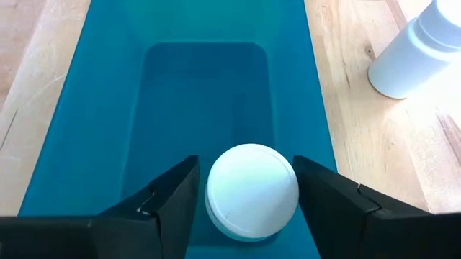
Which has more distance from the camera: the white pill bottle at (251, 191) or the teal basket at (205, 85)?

teal basket

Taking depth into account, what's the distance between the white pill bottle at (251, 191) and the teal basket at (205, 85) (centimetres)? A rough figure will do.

12

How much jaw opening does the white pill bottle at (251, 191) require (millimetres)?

35

